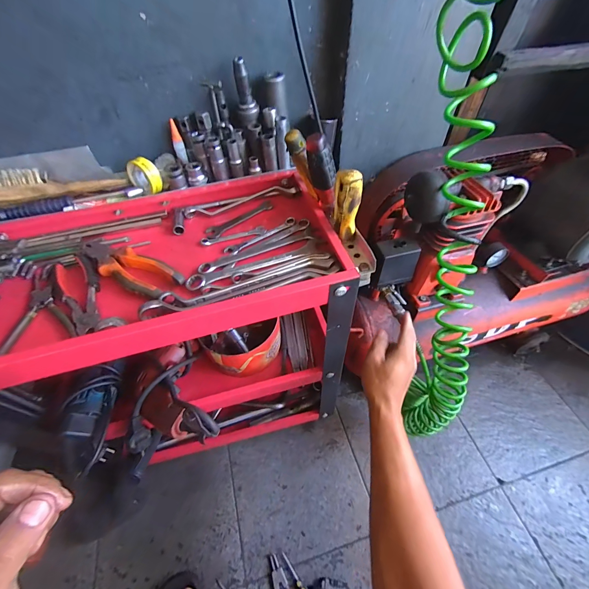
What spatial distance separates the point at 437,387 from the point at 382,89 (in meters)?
0.53

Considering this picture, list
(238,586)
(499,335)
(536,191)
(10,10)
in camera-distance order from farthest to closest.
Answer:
(499,335) > (536,191) > (238,586) > (10,10)

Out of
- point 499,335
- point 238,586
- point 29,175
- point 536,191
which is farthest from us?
point 499,335

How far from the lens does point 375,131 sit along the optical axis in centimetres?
53.0

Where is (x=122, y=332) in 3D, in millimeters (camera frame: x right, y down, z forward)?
(-178, 39, 300)

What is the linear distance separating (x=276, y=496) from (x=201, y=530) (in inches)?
6.76

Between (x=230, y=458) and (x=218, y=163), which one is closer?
(x=218, y=163)

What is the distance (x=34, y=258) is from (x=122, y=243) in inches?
4.67

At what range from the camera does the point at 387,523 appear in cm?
33.2

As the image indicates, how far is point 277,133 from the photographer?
447mm

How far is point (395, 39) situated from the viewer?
429 millimetres

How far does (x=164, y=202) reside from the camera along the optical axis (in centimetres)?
45.5

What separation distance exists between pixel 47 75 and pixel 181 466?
2.539 ft

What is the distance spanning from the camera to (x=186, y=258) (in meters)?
0.42

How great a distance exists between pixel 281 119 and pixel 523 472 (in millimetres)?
905

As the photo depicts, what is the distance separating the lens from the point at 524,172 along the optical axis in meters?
0.65

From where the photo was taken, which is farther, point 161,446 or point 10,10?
point 161,446

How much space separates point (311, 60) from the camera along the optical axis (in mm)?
454

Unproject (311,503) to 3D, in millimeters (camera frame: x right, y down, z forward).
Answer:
(39, 470, 654)

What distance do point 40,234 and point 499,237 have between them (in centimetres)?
90.9

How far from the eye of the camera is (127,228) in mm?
454

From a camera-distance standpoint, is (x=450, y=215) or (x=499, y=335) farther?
(x=499, y=335)

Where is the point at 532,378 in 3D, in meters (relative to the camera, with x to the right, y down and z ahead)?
(0.669, 0.237, 0.814)
